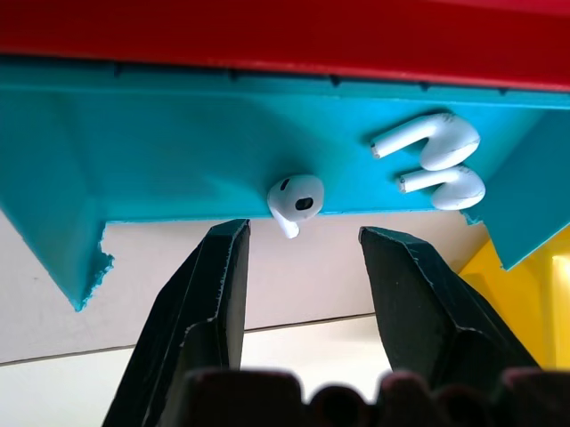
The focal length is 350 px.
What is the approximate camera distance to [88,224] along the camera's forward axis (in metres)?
0.098

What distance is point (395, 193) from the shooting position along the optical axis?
126mm

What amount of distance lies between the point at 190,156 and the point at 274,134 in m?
0.024

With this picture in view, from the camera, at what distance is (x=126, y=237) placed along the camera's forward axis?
0.122 m

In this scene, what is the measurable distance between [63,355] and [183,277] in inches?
6.95

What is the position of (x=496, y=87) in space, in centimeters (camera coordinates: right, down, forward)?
(4.2, -2.5, 6.8)

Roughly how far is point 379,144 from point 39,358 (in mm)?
214

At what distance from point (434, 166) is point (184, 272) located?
0.253 feet

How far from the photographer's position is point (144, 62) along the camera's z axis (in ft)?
0.176

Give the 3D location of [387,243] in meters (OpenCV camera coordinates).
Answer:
(0.027, 0.008, 0.089)

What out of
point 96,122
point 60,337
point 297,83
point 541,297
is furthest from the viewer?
point 60,337

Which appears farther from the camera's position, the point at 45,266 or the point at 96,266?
the point at 96,266

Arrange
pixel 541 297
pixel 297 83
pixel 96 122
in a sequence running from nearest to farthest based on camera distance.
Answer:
pixel 297 83
pixel 96 122
pixel 541 297

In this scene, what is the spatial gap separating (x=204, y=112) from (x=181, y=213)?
0.041m

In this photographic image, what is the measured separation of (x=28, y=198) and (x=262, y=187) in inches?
2.45

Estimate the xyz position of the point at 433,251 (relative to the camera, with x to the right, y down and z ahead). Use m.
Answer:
(0.034, 0.009, 0.078)

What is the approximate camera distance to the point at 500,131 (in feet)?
0.364

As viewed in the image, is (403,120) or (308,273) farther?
(308,273)

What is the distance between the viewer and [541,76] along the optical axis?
71mm

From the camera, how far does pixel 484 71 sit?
6.8 centimetres

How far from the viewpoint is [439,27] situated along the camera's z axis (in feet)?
0.237

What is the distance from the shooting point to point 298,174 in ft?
0.358
